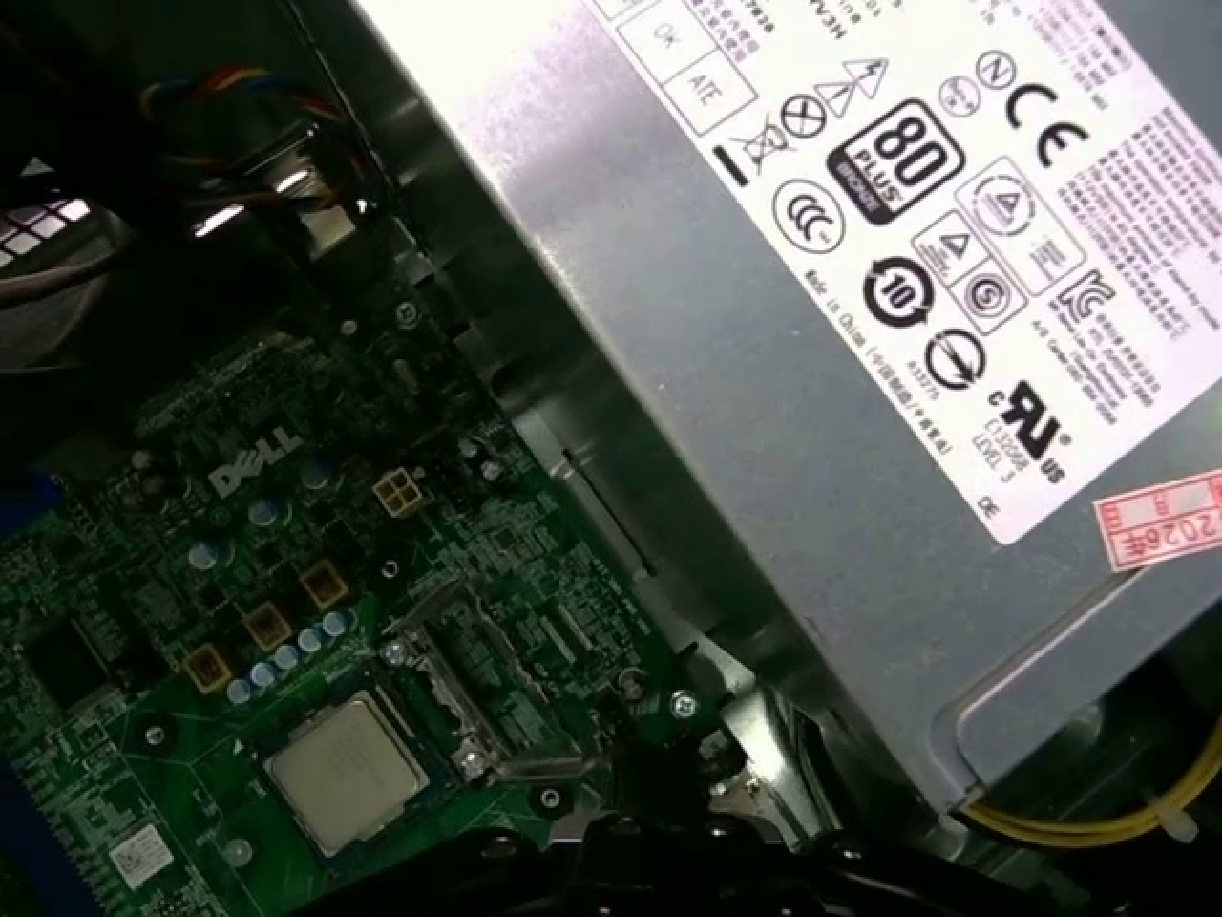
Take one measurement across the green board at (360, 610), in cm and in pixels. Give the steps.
Actual size ≈ 15.8 cm
Edge pixels: (44, 811), (552, 489)
Size in the image = √((552 − 44)² + (811 − 489)²) = 601 px
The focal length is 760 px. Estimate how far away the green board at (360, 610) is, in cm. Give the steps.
Distance from the camera = focal length × actual size / size in the image = 760 × 15.8 / 601 = 20.0 cm
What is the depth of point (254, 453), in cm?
20.8
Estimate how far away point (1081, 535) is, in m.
0.070
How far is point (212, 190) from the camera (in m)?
0.163
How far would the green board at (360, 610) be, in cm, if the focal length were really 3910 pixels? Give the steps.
Distance from the camera = focal length × actual size / size in the image = 3910 × 15.8 / 601 = 102.8 cm
